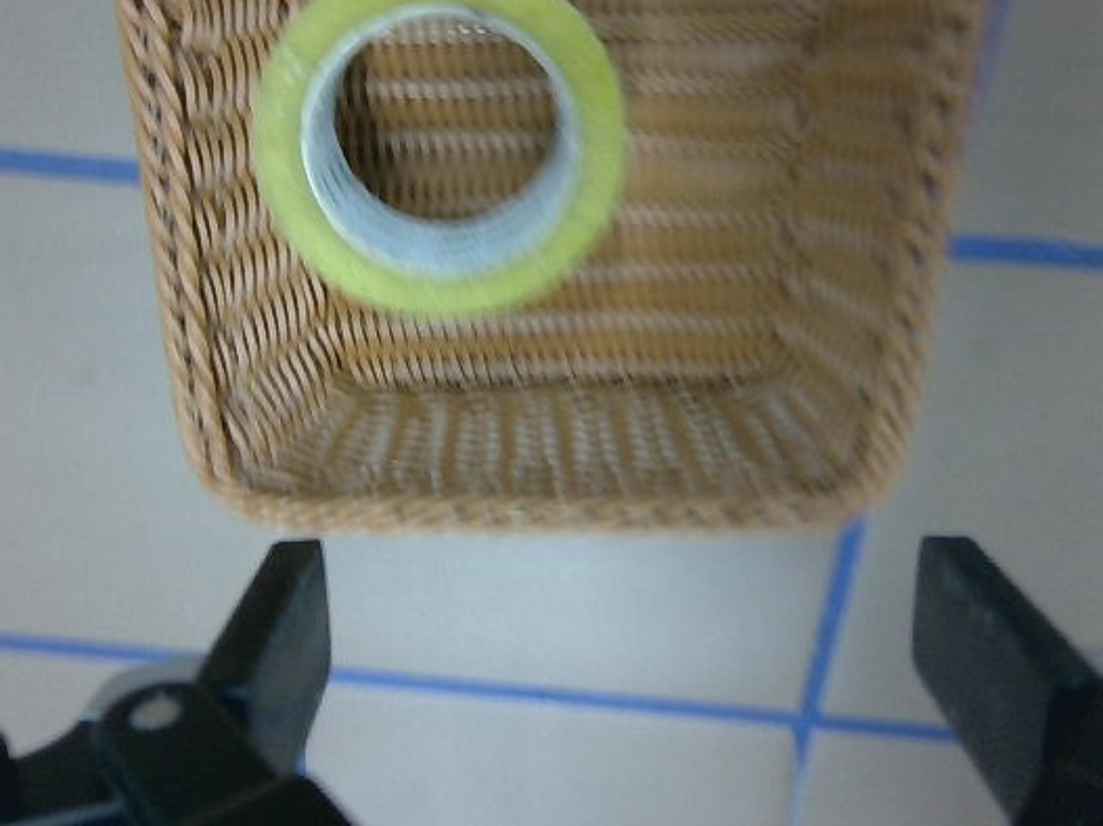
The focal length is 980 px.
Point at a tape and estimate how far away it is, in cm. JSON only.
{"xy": [486, 262], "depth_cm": 30.9}
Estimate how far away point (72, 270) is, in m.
0.381
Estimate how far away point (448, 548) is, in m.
0.425
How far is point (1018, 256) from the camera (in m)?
0.365
